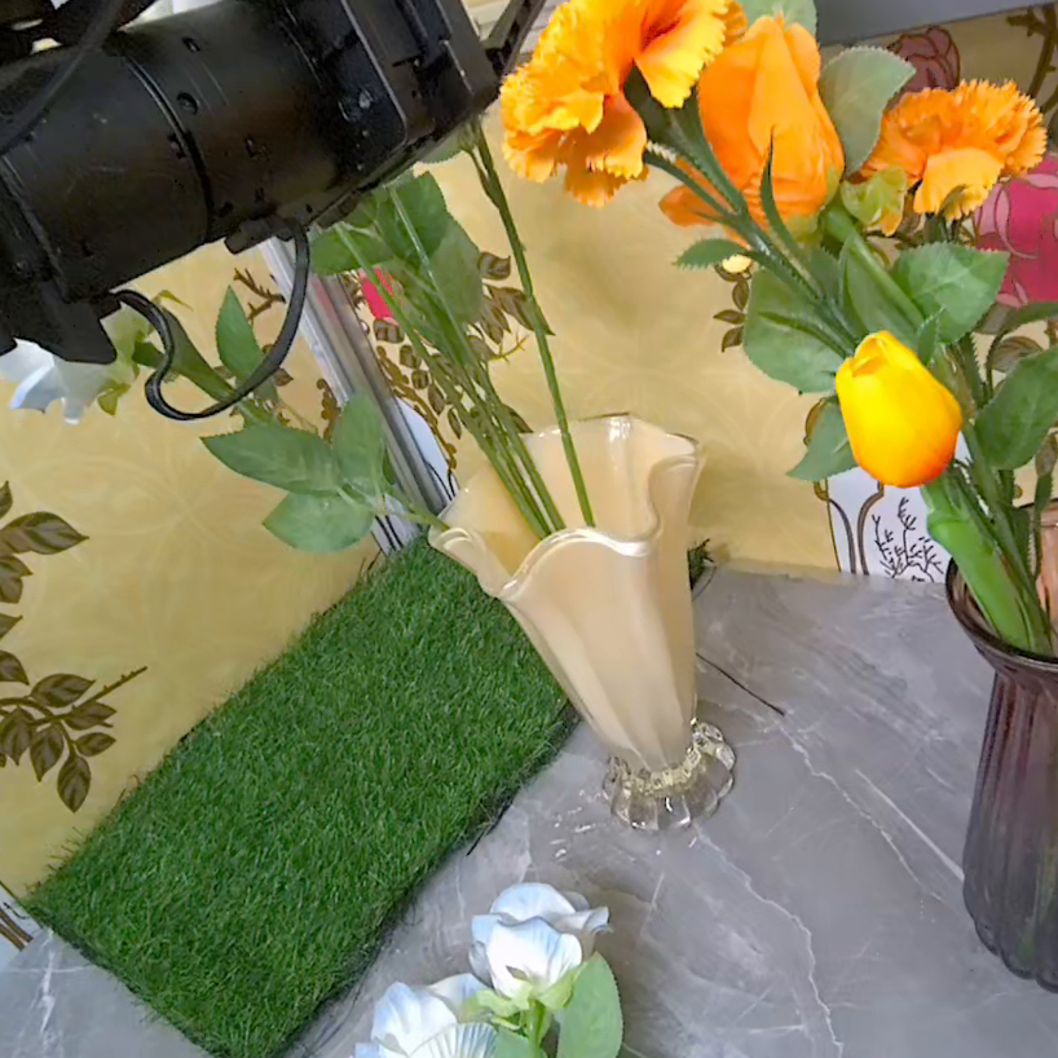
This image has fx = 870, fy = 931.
Operator: Which is farther out, the cream-amber vase or the small yellow tulip at 895,401?
Robot: The cream-amber vase.
Operator: What's the small yellow tulip at 895,401's width? (in m)
Robot: Around 0.042 metres, I'd say.
